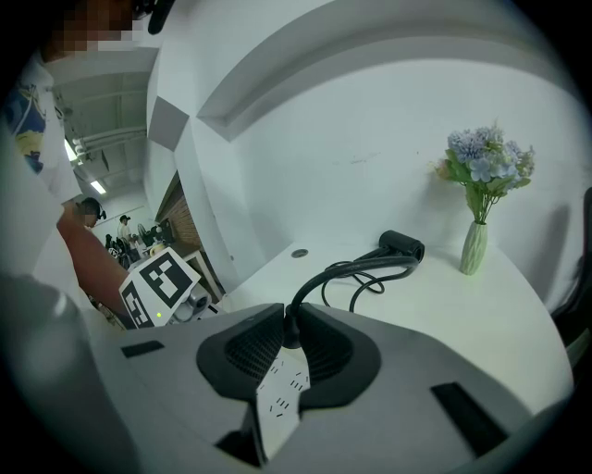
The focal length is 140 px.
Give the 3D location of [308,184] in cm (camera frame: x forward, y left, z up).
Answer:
(51.6, -4.7, 19.0)

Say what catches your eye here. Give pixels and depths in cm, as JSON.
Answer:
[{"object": "plug", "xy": [289, 329], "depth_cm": 10.2}]

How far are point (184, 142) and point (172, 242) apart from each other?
254.5 centimetres

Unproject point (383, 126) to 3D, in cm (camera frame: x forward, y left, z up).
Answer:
(31.0, -25.6, 31.7)

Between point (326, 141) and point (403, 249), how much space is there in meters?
0.41

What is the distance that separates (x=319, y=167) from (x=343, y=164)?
8.8 centimetres

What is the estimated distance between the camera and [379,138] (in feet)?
1.08

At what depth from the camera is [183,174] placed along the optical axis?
2.306 feet

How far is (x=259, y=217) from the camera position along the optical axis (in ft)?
2.41

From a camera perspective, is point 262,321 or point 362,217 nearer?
point 262,321

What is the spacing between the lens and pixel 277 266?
0.50 meters

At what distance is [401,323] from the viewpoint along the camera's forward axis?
0.627 feet

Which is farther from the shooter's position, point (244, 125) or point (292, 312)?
point (244, 125)

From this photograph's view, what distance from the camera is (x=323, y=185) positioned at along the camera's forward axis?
0.49 m

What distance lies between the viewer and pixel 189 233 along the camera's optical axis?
172.6cm

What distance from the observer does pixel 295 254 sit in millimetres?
554

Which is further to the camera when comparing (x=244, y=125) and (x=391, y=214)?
(x=244, y=125)

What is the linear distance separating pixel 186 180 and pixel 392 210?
1.06 meters
